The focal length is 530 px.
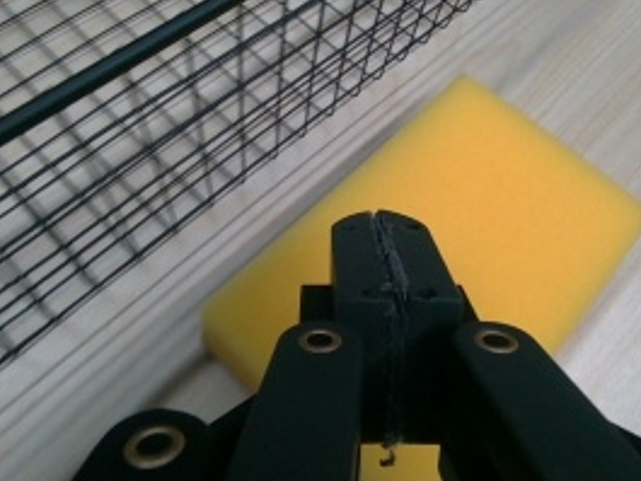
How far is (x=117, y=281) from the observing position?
0.504ft

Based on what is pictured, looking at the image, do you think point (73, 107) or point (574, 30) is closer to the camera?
point (73, 107)

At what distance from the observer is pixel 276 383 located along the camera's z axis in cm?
6.3

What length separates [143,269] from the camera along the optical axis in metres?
0.16

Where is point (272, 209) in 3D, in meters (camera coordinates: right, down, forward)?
(-0.015, -0.010, 0.168)

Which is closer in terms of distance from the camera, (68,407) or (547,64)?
(68,407)

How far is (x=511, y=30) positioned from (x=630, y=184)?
78 millimetres

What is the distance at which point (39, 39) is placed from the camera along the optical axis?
184 mm

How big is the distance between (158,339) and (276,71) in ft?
0.34

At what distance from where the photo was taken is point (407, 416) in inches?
3.15

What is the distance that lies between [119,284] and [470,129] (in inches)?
4.51

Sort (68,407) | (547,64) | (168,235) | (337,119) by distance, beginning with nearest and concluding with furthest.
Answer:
(68,407), (168,235), (337,119), (547,64)

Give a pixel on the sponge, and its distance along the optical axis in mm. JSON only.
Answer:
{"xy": [494, 189], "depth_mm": 152}

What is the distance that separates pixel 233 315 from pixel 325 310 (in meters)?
0.04

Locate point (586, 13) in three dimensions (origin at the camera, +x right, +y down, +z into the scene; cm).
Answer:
(11.4, -9.8, 21.9)

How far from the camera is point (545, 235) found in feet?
0.48

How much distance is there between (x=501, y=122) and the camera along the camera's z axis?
0.16 meters

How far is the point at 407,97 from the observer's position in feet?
0.62

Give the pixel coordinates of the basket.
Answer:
[56, 112]
